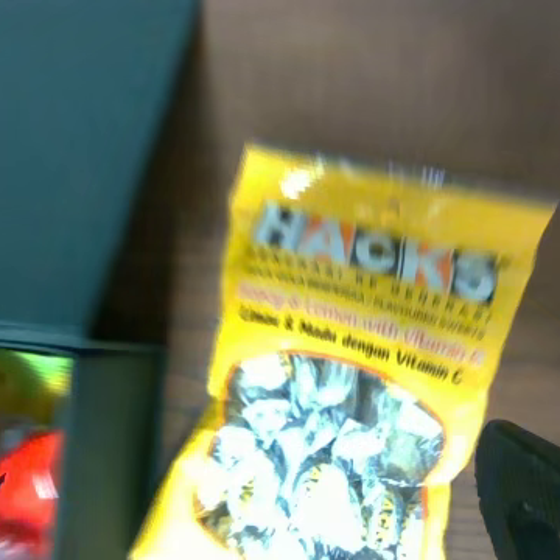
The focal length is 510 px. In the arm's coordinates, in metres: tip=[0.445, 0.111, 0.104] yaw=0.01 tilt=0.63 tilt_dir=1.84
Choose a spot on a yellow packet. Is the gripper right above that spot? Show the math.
Yellow packet: at (378, 262)
Where the gripper would land: (269, 418)
Gap right in the picture ≈ 0.040 m
Gap up in the picture ≈ 0.055 m
Picture right, in the arm's axes = (cos(yaw), sin(yaw)) = (cos(0.01), sin(0.01)) = (1.000, 0.010)
Picture up, in the arm's axes = (-sin(yaw), cos(yaw)) = (-0.010, 1.000)
Move = gap right × picture right + gap up × picture up = 0.040 × (1.000, 0.010) + 0.055 × (-0.010, 1.000) = (0.039, 0.055) m
Target = tip + move = (0.445, 0.111) + (0.039, 0.055) = (0.484, 0.166) m
Distance to move = √(0.039² + 0.055²) = 0.067 m
Lined up (within 0.02 m)? 0.067 ≥ 0.02, so no
